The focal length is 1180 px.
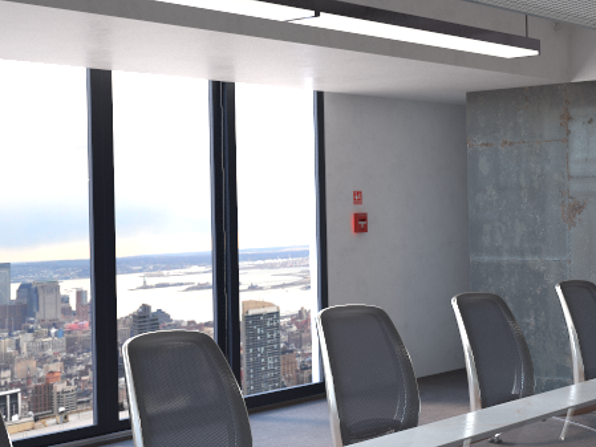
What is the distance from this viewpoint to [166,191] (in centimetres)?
869

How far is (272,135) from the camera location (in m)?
9.45

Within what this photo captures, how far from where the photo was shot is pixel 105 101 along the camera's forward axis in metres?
8.26

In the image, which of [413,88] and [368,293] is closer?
[413,88]

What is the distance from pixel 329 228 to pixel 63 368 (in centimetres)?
280

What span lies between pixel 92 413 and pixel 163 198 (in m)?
1.62

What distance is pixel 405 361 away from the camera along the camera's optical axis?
493 cm

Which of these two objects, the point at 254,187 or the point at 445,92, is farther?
the point at 445,92

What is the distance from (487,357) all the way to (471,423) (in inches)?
35.2

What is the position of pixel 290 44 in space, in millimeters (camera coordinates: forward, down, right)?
(6897, -1051, -45)

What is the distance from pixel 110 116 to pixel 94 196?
584 millimetres

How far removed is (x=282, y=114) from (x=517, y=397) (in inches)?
181

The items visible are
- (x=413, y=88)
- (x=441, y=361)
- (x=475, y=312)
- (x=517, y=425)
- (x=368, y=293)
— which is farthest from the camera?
(x=441, y=361)

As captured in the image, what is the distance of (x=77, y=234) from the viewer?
810cm

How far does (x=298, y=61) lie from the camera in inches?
303

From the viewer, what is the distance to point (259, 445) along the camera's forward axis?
7.94m

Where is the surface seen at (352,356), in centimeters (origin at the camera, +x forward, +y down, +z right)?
(475, 53, 22)

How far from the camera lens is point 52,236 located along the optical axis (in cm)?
794

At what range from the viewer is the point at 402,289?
35.0 ft

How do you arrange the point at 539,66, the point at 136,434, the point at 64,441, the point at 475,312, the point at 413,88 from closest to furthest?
the point at 136,434
the point at 475,312
the point at 64,441
the point at 539,66
the point at 413,88

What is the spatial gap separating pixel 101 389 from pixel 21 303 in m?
0.89

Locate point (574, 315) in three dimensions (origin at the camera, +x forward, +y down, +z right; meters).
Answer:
(5.94, 0.47, 1.41)

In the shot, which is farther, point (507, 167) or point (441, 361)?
point (441, 361)
